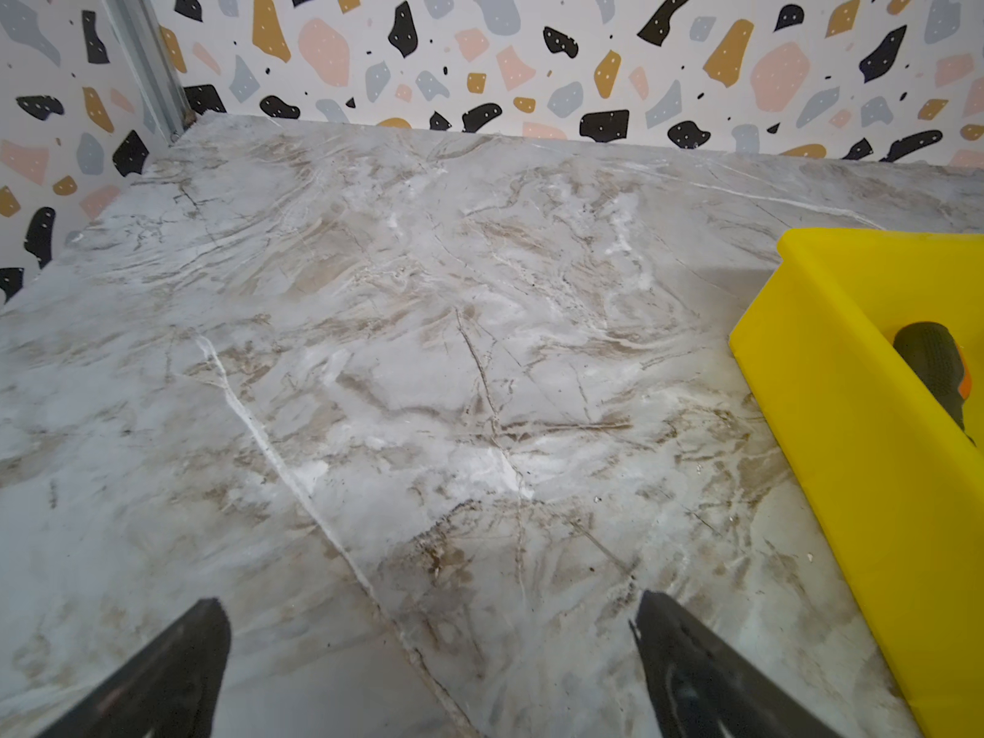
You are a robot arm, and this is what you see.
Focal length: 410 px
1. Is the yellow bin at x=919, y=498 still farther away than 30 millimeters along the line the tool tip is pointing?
yep
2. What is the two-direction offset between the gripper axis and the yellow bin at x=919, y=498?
191 millimeters to the right and 22 millimeters down
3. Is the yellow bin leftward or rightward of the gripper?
right
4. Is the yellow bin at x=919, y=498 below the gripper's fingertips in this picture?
nope
